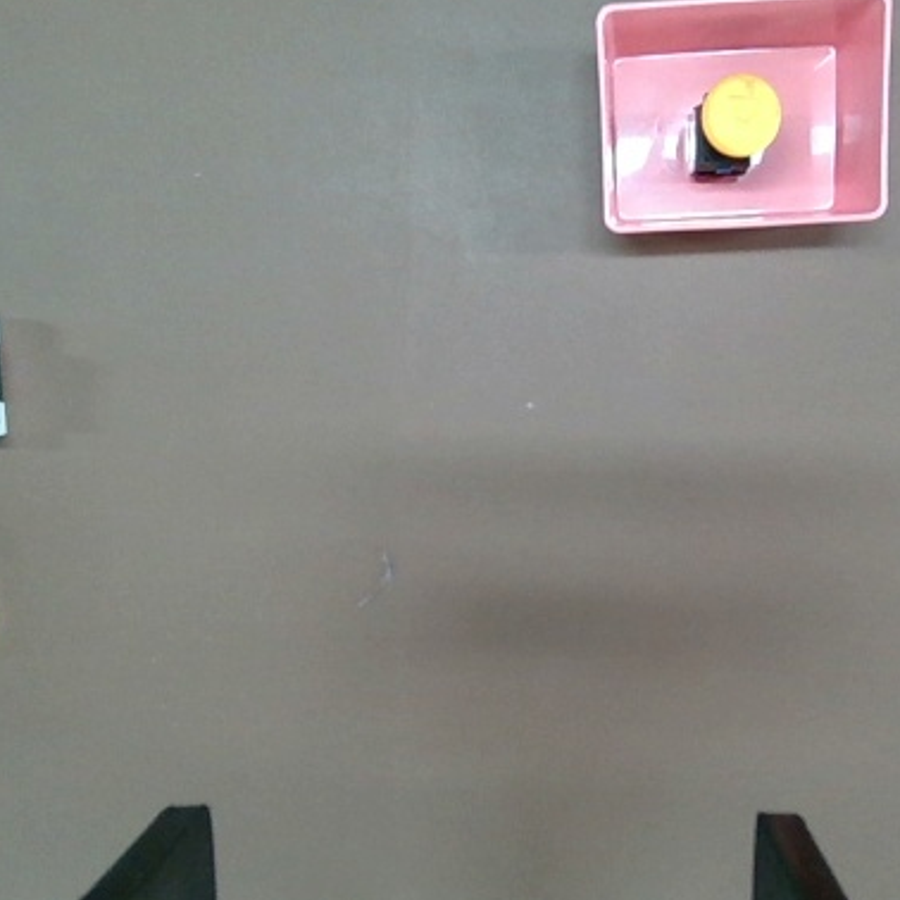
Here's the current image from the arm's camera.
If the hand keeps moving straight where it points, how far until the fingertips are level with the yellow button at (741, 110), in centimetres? Approx. 31.2 cm.
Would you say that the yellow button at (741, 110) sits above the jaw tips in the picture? Yes.
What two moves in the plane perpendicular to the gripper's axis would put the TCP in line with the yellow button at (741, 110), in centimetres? Right 10.6 cm, up 21.6 cm.
